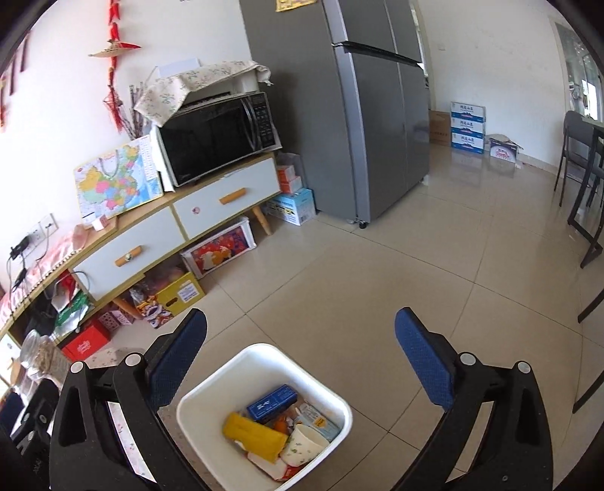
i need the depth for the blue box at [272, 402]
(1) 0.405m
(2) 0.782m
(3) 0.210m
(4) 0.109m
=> (1)
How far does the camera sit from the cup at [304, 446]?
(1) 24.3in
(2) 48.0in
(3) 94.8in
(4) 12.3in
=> (4)
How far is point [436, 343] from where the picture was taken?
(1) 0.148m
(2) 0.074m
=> (2)
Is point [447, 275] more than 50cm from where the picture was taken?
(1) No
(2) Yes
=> (2)
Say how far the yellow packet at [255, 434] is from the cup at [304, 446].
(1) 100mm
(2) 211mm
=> (1)
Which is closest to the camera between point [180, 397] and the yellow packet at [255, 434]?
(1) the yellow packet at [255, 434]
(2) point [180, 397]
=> (1)
